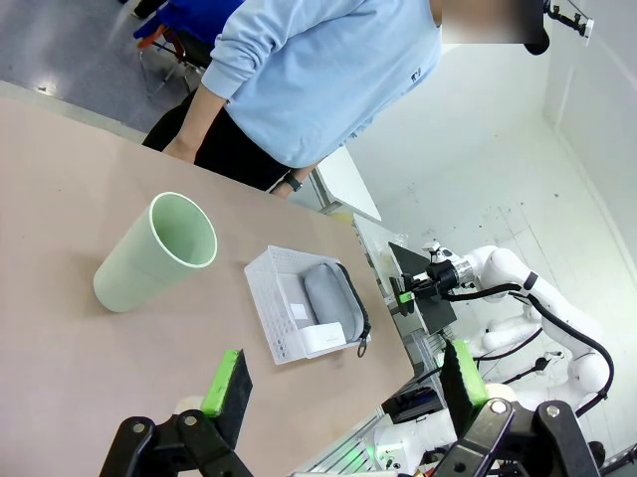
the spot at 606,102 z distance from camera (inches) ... 76.9
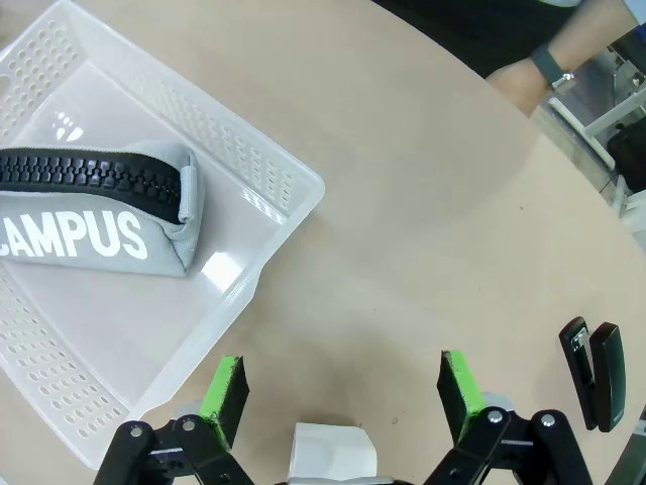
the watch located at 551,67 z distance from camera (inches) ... 13.9
